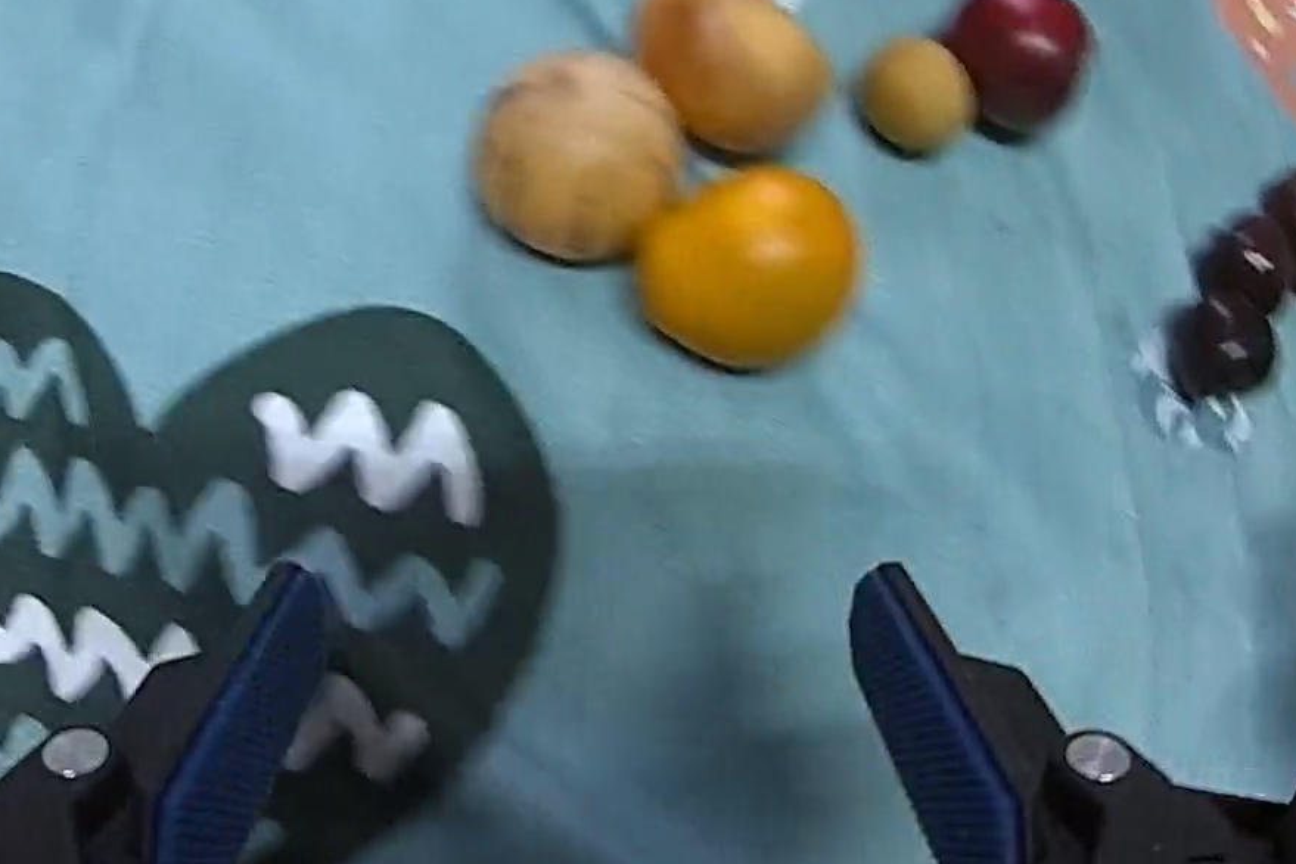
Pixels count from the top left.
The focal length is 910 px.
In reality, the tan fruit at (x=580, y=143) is 37 mm wide.
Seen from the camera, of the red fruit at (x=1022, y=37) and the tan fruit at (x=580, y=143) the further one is the red fruit.
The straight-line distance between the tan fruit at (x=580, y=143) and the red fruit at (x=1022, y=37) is 116 mm.
